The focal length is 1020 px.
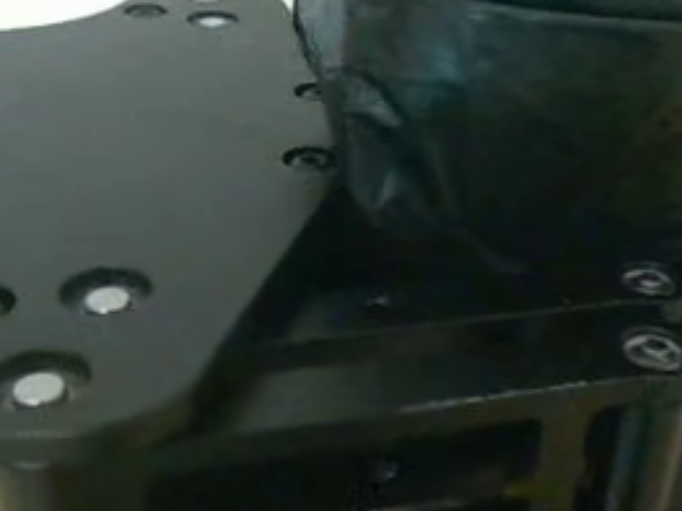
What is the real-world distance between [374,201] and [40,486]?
0.040 meters

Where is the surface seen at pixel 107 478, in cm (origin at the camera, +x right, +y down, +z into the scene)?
(-1.6, 1.6, 7.3)

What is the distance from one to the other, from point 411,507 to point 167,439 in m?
0.025

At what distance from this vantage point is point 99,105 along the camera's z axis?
0.335 feet

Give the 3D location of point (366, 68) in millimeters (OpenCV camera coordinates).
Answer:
(3, -17, 93)

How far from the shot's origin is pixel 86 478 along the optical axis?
0.237 feet

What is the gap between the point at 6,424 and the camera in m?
0.069

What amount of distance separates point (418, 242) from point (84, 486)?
38 mm

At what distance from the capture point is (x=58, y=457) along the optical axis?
0.069 m

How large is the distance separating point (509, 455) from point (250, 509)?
22mm

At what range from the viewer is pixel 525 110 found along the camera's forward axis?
8.5cm

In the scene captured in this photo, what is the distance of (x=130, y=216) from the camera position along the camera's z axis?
3.66 inches

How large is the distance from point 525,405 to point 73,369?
3.4cm

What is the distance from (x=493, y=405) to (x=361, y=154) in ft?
0.095

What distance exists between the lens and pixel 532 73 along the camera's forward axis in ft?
0.274

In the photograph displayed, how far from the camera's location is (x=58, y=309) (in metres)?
0.080

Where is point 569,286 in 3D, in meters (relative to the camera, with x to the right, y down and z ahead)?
(0.021, 0.003, 0.090)

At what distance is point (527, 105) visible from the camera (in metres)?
0.085
